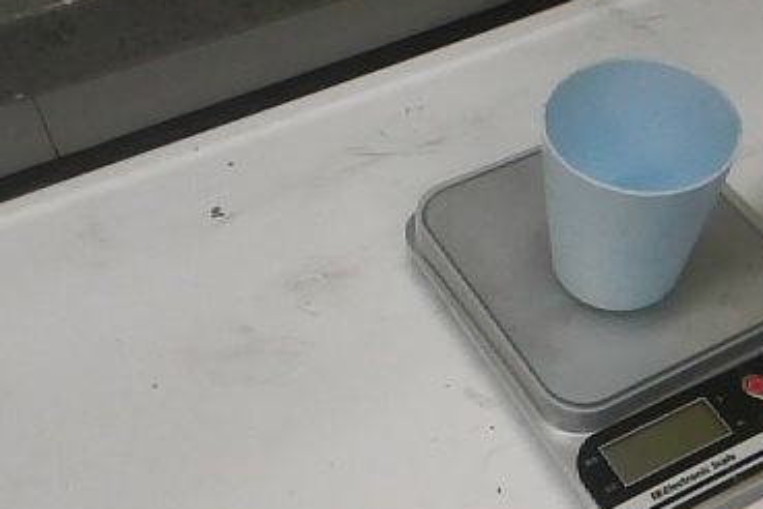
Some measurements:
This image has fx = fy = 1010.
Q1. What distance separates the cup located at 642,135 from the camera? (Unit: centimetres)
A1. 42.0

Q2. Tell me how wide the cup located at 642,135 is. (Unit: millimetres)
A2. 67

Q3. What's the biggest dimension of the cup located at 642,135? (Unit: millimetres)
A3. 99

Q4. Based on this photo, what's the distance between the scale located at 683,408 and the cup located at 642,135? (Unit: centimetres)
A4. 11.5

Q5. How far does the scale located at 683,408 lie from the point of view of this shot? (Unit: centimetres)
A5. 42.8

